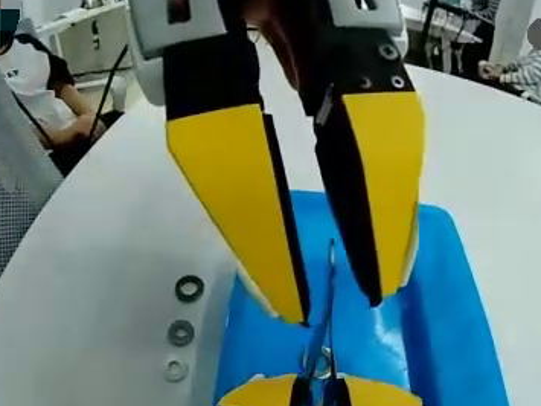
<question>Find the depth of the point at [284, 306]. Round it.</question>
<answer>7cm</answer>
<question>How much more remote from the camera is the point at [465, 61] than the point at [464, 173]? Round it.</question>
<answer>152cm</answer>
<question>Depth of the point at [489, 107] from the viewer? Round it.</question>
<answer>50cm</answer>
<question>the point at [51, 255] vs the point at [89, 28], which is further away</question>
<answer>The point at [89, 28]</answer>
<question>Guess how far the point at [264, 69] is from the lens. Round it.</question>
<answer>53cm</answer>
